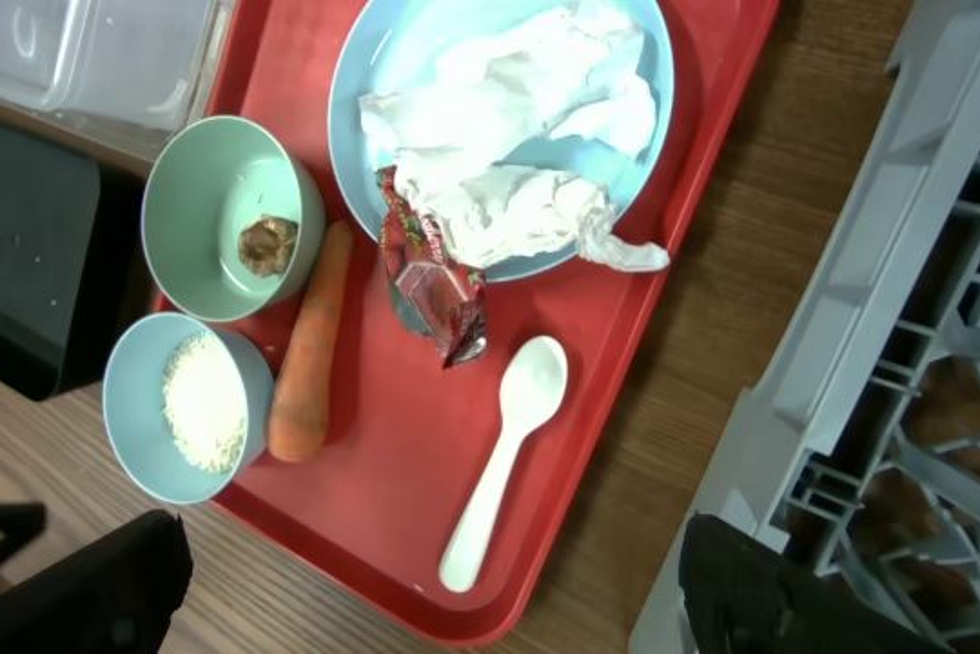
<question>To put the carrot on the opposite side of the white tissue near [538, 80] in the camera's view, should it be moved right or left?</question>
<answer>Right.</answer>
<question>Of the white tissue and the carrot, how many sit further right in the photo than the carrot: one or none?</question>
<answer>One.</answer>
